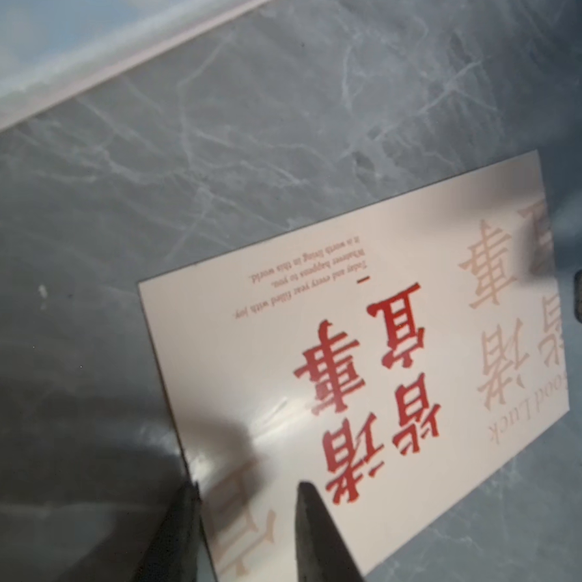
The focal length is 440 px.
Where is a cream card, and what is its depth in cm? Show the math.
Position in the image: (360, 346)
Edges: (326, 221), (427, 524)
Size in the image = sqrt((427 - 326)^2 + (524 - 221)^2) = 319 px
Real size ≈ 9.3 cm
Depth = focal length * real size / size in the image = 440 * 9.3 / 319 = 12.8 cm
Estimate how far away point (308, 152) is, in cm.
10.9
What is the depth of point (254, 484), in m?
0.10
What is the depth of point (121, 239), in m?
0.09
